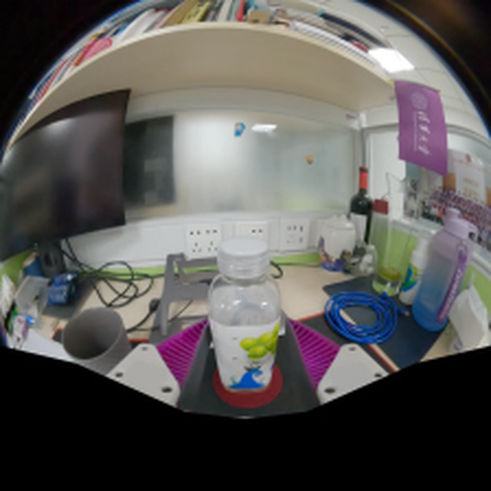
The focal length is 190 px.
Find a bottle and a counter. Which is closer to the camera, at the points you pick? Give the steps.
Bottle: at (246, 318), depth ≈ 11.3 cm
Counter: at (132, 307), depth ≈ 32.8 cm
Compare the depths: 11.3 < 32.8
Closer to the camera: bottle
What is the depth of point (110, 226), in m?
0.34
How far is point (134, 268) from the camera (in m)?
0.43
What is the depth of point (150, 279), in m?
0.43
